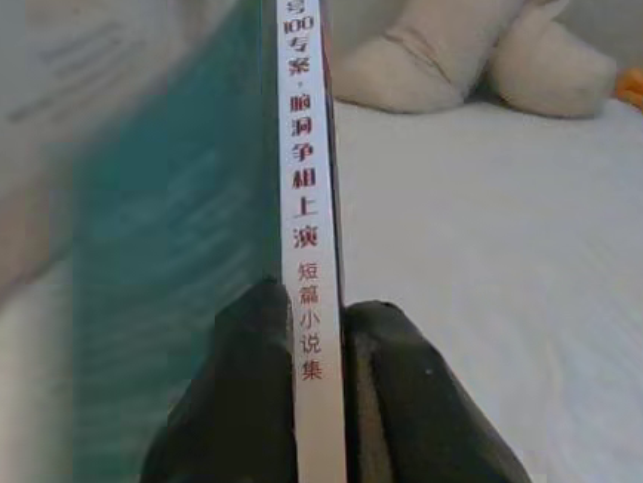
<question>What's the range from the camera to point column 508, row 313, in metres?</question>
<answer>0.539</answer>
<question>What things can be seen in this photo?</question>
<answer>A book seen by its spine, dark gripper fingers, part of a cream plush toy, a white fabric-like surface and a bit of something orange.</answer>
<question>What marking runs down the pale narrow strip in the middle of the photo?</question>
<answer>It has a vertical line of red Chinese characters, with the number 100 near the top.</answer>
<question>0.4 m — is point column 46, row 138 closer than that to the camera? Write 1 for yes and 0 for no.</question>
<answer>0</answer>
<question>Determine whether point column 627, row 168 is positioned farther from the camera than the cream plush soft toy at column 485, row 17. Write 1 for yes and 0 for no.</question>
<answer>0</answer>
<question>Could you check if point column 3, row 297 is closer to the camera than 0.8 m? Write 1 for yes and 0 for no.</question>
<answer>1</answer>
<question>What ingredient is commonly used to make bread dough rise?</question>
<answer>Yeast</answer>
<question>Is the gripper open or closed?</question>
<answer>Closed on an object</answer>
